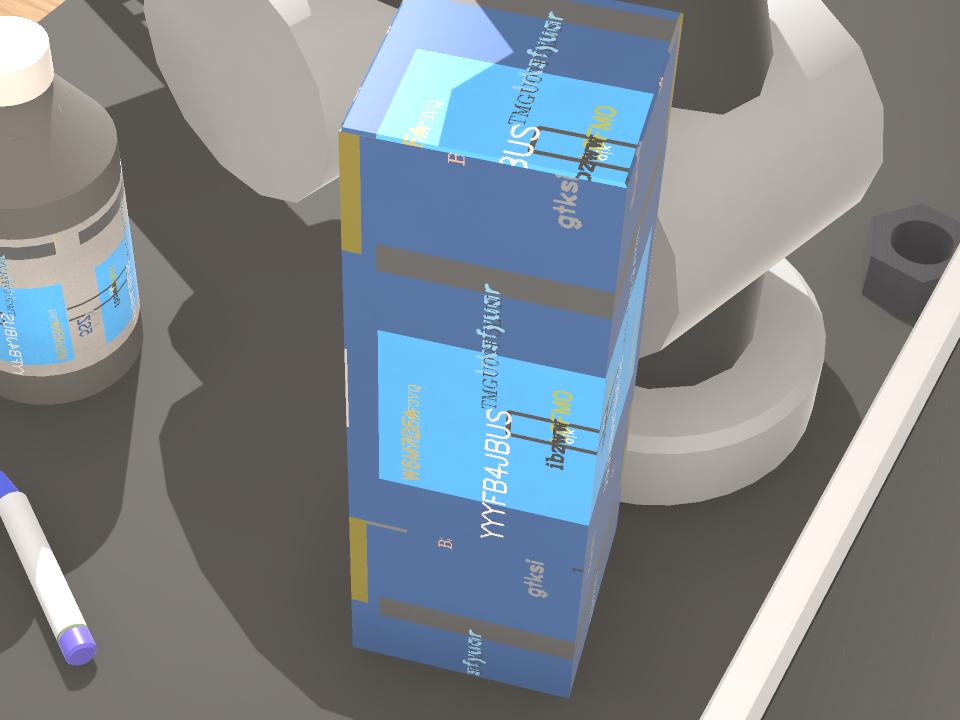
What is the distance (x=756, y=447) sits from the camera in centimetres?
66.3

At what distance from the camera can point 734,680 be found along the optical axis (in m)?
0.377

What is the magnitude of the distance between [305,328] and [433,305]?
227mm

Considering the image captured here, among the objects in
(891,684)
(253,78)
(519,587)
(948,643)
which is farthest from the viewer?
(253,78)

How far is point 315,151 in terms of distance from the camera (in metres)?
0.629

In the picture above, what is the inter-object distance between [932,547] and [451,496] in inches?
5.72

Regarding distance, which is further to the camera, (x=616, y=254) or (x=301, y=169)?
(x=301, y=169)

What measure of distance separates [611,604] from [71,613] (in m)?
0.175

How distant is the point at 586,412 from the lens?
0.521m

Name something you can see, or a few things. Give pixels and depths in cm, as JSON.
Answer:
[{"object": "pen", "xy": [45, 575], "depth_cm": 63.3}]

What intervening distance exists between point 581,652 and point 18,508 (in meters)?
0.193

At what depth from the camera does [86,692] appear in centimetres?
61.5

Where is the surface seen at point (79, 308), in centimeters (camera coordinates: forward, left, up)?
(67.0, 13.7, 1.8)

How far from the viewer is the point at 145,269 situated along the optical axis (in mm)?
747

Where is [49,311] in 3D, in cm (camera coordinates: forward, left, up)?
(66.5, 14.6, 1.6)

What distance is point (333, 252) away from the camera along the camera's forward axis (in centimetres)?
75.7

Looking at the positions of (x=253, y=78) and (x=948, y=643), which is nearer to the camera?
(x=948, y=643)

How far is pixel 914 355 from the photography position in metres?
0.439
